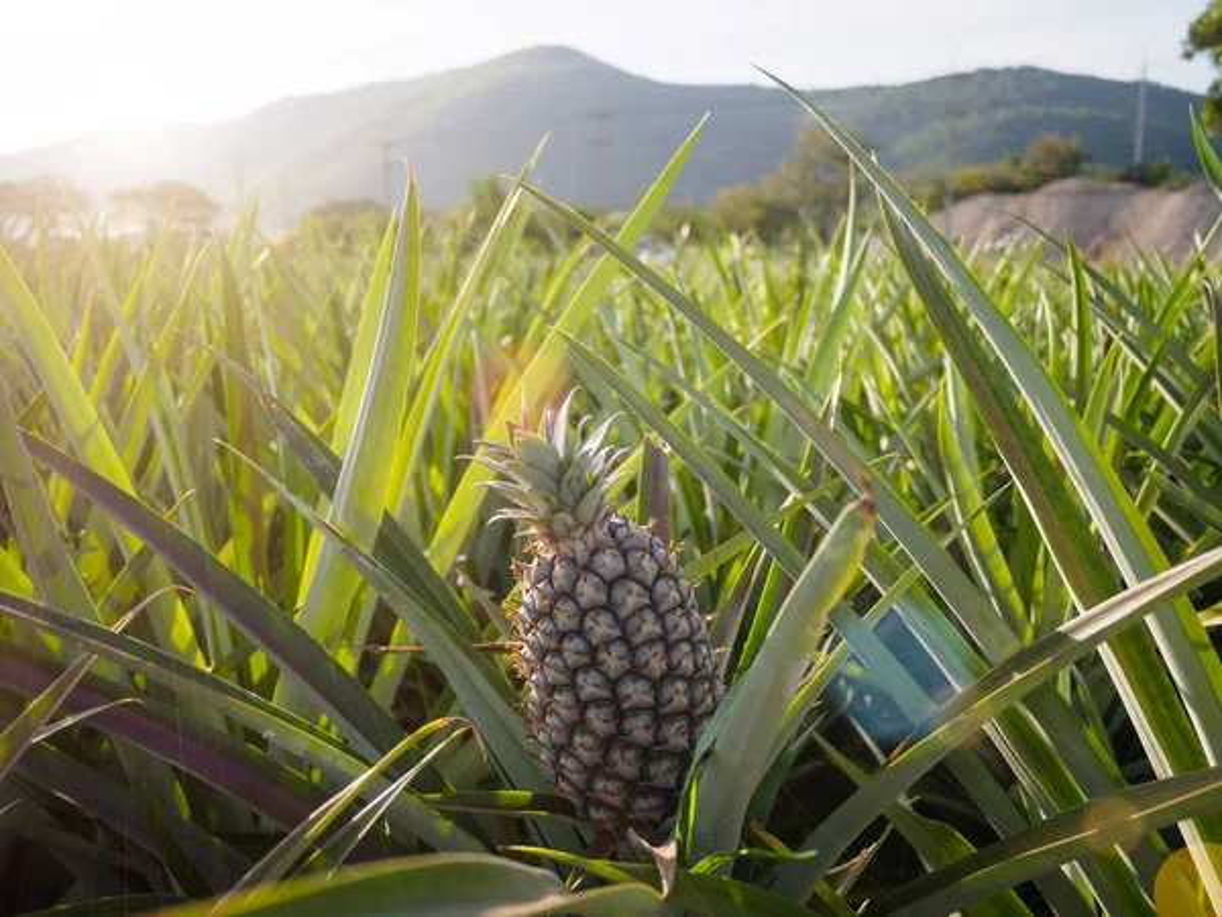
Q1. Let's figure out how wide the pineapple crown leaves at [552, 473] is. A rough figure will do. Don't use digits.
A1. Eight centimetres

Q2. Let's figure out how wide the pineapple at [603, 632] is. A rough figure will do. Don't use digits.
A2. Eleven centimetres

Q3. Estimate how far from the lens the pineapple crown leaves at [552, 473] is. A rough figure will do. Don't use digits.
A3. Eighty-three centimetres

Q4. Next: overall length of the pineapple at [603, 632]. A rough figure will do. Don't use digits.
A4. Twenty-six centimetres

Q5. What's the depth of the pineapple at [603, 632] in this frame? A rough figure will do. Don't use digits.
A5. Eighty-two centimetres

Q6. how far the pineapple at [603, 632] from the pineapple crown leaves at [552, 473]
A rough figure will do. Don't use digits.
A6. Ten centimetres

